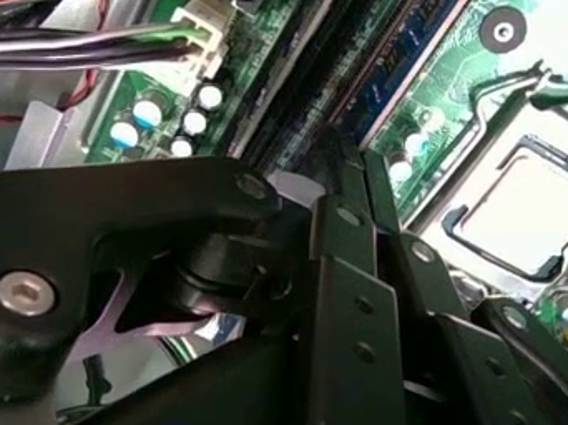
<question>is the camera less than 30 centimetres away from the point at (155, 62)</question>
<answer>yes</answer>
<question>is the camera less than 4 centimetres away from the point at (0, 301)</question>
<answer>no</answer>
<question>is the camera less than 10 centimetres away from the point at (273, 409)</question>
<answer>yes</answer>
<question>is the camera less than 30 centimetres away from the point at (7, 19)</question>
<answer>yes</answer>
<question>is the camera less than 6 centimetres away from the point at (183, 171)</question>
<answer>no</answer>
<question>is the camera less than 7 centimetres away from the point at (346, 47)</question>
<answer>no</answer>
